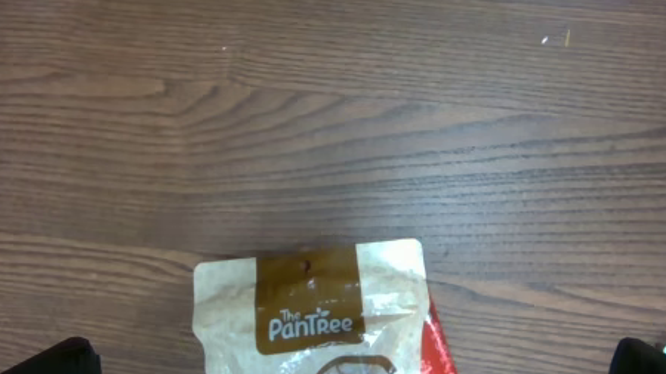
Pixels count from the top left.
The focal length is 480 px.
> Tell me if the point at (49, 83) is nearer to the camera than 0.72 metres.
Yes
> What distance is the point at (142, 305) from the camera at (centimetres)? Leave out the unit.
34
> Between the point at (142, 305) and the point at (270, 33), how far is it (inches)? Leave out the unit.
8
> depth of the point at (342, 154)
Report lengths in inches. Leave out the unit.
14
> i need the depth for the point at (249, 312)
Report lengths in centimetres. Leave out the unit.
31
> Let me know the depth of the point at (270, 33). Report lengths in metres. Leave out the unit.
0.36
